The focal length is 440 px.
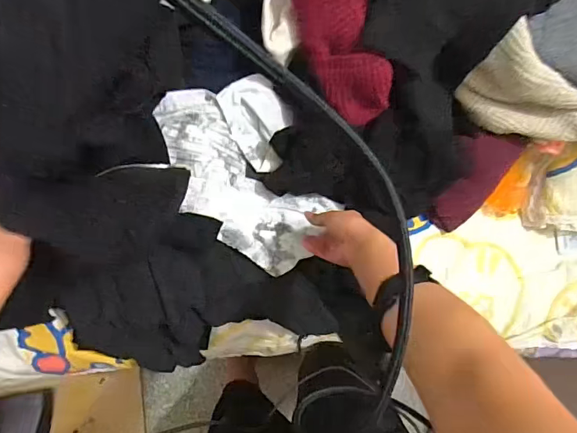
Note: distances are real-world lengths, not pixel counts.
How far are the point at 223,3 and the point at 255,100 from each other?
0.467 feet

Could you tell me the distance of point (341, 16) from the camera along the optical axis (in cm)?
55.8

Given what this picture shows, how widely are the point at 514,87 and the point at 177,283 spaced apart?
22.04 inches

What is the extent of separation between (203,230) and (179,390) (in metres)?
0.75

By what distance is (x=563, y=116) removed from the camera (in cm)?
60.7

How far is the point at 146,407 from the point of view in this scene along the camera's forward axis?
121.8 cm

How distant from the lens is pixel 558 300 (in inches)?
30.42

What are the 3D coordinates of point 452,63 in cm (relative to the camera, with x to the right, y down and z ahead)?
(22.0, -20.6, 58.7)

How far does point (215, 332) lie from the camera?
0.74 meters

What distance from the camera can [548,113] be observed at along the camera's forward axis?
60.9 centimetres

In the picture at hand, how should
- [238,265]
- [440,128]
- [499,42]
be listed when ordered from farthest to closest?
[238,265], [440,128], [499,42]

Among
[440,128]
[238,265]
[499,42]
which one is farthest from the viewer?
[238,265]

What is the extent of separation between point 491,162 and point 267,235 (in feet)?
1.21

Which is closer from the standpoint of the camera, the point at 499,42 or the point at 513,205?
the point at 499,42

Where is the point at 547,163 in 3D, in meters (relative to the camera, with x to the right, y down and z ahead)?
(0.417, -0.086, 0.704)

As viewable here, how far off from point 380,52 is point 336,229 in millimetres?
241

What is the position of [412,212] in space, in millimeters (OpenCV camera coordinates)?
(198, -7, 698)

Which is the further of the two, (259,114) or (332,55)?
(259,114)

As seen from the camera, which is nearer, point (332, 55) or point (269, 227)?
point (332, 55)

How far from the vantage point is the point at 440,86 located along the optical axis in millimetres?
611

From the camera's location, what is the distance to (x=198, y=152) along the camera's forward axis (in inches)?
25.04

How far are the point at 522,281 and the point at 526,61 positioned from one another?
383 mm

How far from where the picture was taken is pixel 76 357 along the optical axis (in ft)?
2.39
